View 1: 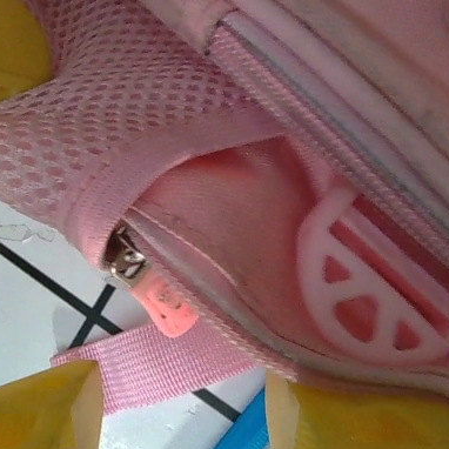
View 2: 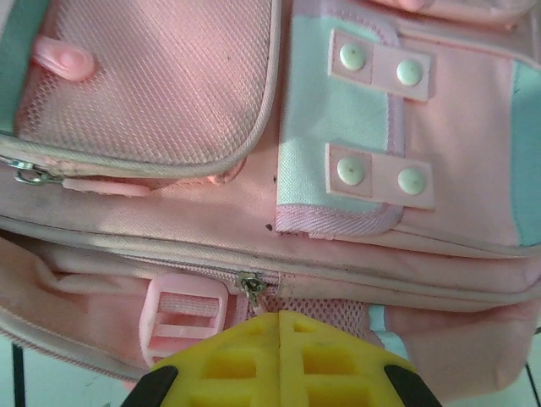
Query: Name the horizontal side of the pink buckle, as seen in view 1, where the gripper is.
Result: left
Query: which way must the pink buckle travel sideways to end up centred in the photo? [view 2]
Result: right
